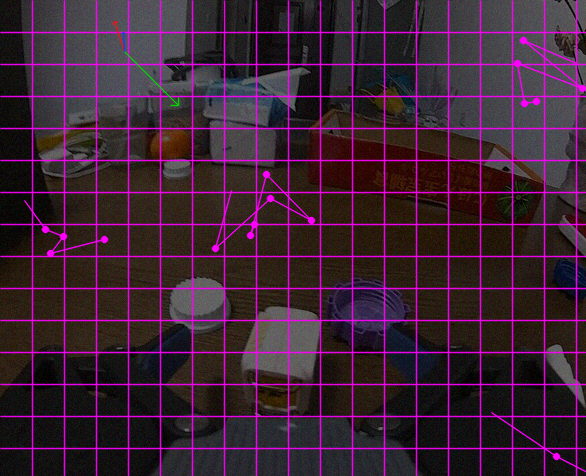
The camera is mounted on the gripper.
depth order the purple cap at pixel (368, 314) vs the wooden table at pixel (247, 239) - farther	the wooden table
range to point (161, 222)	32 centimetres
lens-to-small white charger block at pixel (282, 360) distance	14 centimetres
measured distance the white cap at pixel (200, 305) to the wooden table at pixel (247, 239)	11 centimetres
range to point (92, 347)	18 centimetres
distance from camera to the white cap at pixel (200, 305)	20 centimetres
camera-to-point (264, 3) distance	379 centimetres
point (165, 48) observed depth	226 centimetres
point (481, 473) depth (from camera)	4 centimetres
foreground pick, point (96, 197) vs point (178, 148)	point (96, 197)
